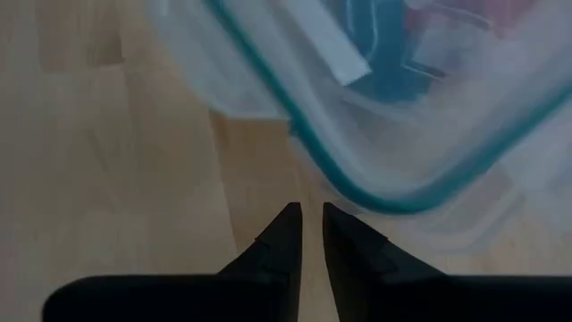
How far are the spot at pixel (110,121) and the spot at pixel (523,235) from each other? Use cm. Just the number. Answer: 25.0
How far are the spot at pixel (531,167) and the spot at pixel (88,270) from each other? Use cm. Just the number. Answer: 26.9
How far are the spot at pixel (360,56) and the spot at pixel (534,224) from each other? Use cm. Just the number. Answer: 15.0
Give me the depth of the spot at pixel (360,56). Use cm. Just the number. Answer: 19.2
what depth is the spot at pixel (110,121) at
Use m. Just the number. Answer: 0.161
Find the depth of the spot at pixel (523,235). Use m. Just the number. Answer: 0.173
